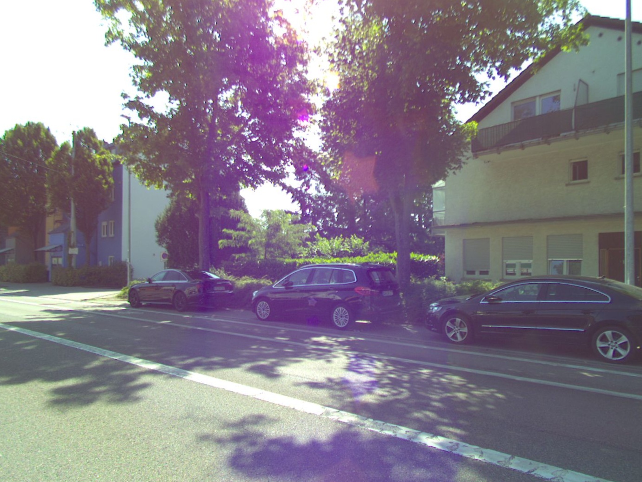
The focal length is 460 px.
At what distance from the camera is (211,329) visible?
1111 cm

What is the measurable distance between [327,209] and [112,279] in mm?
16872

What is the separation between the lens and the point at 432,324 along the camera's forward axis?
33.3 feet

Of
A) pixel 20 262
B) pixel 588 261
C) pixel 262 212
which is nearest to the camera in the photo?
pixel 588 261

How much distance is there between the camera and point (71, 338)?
887 centimetres

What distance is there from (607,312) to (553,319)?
864mm

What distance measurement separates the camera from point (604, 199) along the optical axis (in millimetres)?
16877

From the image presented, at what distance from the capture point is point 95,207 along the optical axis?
31.8m

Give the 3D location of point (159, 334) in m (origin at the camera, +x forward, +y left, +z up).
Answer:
(9.86, 3.48, -1.96)

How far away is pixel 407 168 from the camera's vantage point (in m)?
13.4

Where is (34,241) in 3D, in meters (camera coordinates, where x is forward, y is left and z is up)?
(39.90, 25.16, -0.08)

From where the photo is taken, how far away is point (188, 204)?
2376 cm

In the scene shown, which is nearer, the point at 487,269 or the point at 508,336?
the point at 508,336

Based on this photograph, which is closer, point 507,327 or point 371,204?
point 507,327

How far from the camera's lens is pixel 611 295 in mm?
8028

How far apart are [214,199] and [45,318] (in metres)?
11.5

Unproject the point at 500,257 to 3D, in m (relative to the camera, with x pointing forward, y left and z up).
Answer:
(19.62, -7.46, -0.67)

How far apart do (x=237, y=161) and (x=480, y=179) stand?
10.6 m

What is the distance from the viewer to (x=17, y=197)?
36734 mm

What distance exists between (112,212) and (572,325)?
34593 mm

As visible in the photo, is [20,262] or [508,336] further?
[20,262]

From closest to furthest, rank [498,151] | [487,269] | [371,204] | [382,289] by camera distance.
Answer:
[382,289], [498,151], [487,269], [371,204]

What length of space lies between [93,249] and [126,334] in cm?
3111
